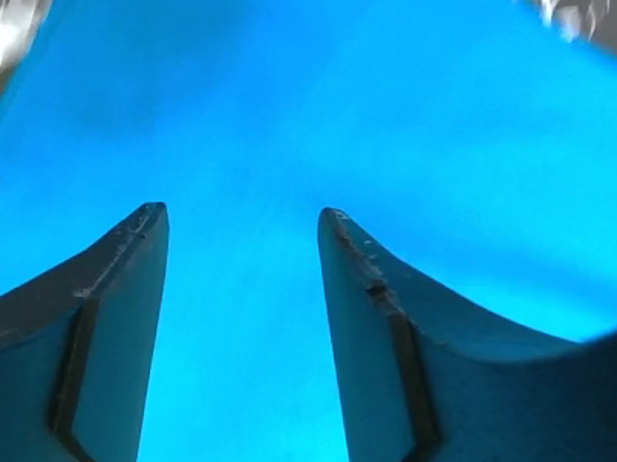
The along-axis distance from the fingertips to the blue fabric at x=273, y=45 works out to 52 millimeters.
Measured sideways from the fingers, the position of the blue fabric at x=273, y=45 is 8 millimeters right.
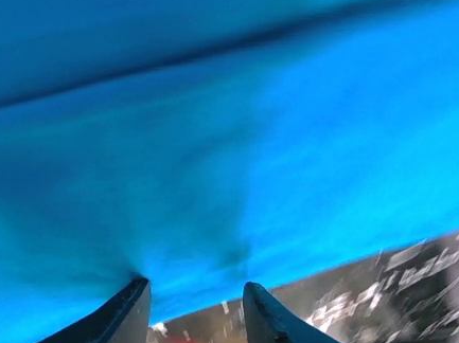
Measured sideways from the fingers, the position of the blue fabric at x=71, y=134 is 27 millimeters left.
